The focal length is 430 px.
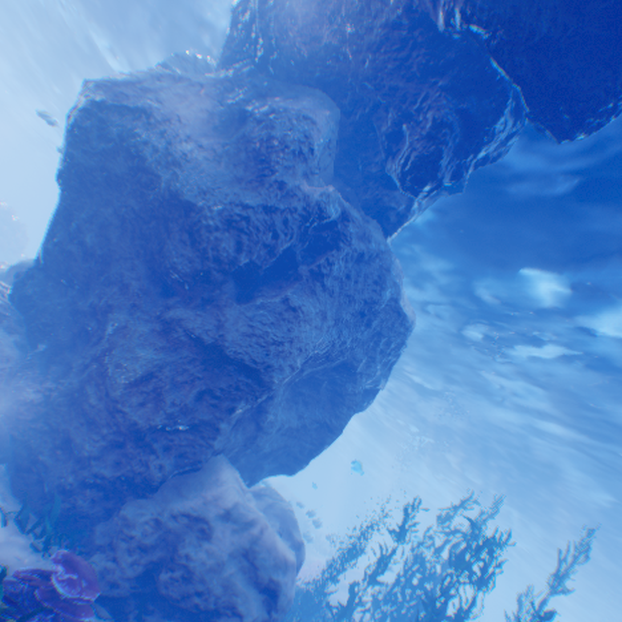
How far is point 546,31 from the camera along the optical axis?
636 centimetres

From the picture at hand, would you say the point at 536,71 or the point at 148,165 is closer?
the point at 536,71

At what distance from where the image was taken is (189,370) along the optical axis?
334 inches

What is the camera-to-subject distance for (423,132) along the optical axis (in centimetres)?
843

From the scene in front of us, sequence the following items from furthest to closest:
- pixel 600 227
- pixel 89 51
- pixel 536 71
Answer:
1. pixel 89 51
2. pixel 600 227
3. pixel 536 71

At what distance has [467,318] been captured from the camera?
16.1 m

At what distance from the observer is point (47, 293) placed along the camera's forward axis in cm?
971

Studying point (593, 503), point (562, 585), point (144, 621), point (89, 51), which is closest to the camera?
point (144, 621)

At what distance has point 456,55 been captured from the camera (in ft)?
25.4

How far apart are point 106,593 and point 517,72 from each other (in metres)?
11.2

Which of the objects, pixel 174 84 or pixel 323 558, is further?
pixel 323 558

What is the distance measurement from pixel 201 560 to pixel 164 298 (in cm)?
518

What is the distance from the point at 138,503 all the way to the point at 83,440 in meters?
1.67

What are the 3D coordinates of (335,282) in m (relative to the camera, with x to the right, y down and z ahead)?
(0.59, -0.61, 9.91)

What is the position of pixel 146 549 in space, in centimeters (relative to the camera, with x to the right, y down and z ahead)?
(-309, 454, 785)

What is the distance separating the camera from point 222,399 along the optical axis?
337 inches

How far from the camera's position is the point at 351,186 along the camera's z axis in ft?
36.4

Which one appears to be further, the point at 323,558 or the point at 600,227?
the point at 323,558

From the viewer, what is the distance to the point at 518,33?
6.43m

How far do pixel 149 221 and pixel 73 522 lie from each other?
626 centimetres

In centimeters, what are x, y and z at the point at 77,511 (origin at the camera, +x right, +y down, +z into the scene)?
(-467, 405, 849)

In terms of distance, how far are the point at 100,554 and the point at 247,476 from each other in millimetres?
4393

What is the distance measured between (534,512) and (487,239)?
73.1 feet
